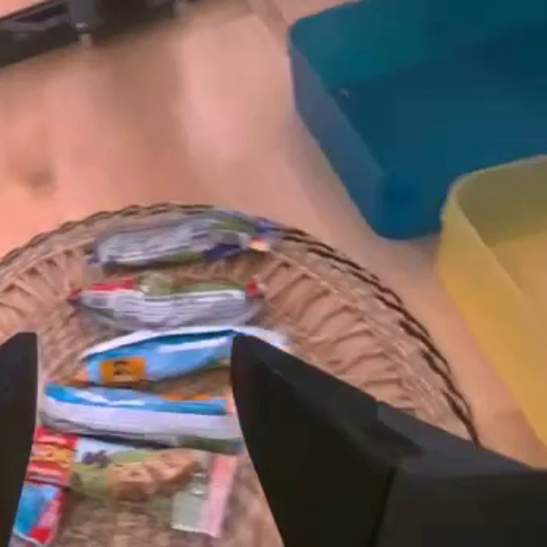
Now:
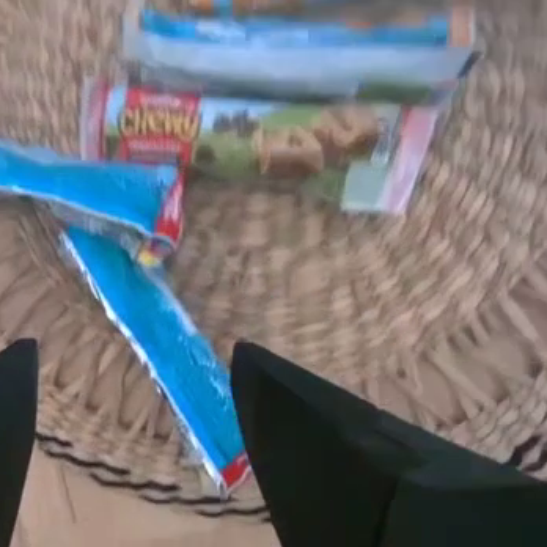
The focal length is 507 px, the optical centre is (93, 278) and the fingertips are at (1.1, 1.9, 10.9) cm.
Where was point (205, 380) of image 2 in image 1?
out of view
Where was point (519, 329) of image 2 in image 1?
out of view
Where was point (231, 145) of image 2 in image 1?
[93, 473]
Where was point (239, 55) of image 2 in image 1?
[101, 413]
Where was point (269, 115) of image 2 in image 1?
[119, 453]
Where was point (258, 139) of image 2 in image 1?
[110, 470]
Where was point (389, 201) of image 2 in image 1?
[206, 524]
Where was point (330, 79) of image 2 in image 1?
[158, 433]
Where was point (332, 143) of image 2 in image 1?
[160, 477]
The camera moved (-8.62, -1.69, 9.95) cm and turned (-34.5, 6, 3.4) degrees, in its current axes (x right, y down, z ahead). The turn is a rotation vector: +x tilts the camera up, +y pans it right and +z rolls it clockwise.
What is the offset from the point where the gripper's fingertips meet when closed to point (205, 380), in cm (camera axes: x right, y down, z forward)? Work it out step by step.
Same point in image 1: out of view, so can't triangulate
Depth by eye: about 20.8 cm
Right of the camera = (x - centre x) * depth / focal length = (205 - 93) * 20.8 / 507 = 4.6 cm
Down from the camera = (y - centre y) * depth / focal length = (380 - 278) * 20.8 / 507 = 4.2 cm
Offset = (right, down, depth) - fingertips = (4.6, 4.2, 20.8) - (1.1, 1.9, 10.9) = (3.5, 2.3, 9.9) cm
Between the fingers? no
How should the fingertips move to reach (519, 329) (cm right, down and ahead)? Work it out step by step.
Same point in image 1: out of view, so can't triangulate
Depth by eye: about 20.7 cm
Right of the camera: about 17.7 cm
Down from the camera: about 2.1 cm
Offset = (right, down, depth) - fingertips = (17.7, 2.1, 20.7) - (1.1, 1.9, 10.9) = (16.6, 0.2, 9.8) cm
Between the fingers? no
